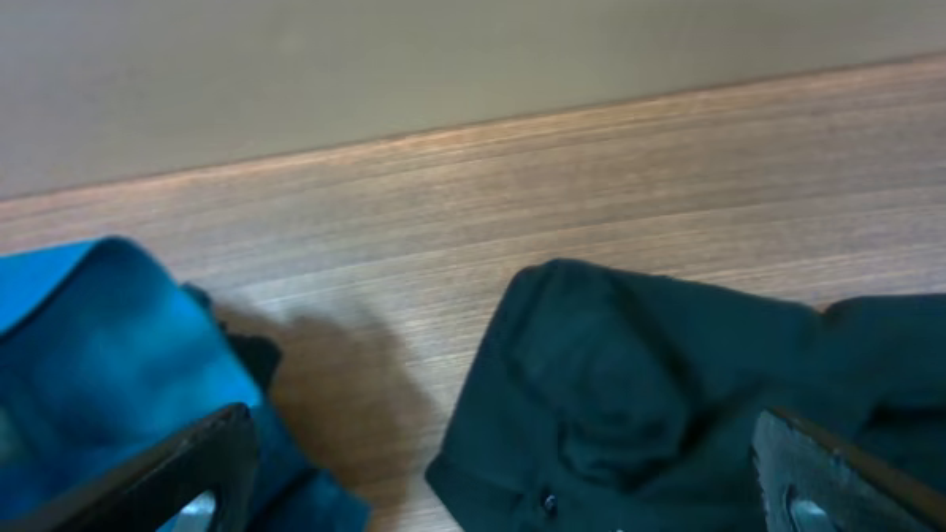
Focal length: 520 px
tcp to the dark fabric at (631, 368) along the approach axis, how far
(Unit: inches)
Still 5.8 inches.
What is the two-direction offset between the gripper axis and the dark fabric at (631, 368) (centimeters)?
You'd move 6.6 centimeters to the right and 10.6 centimeters down.
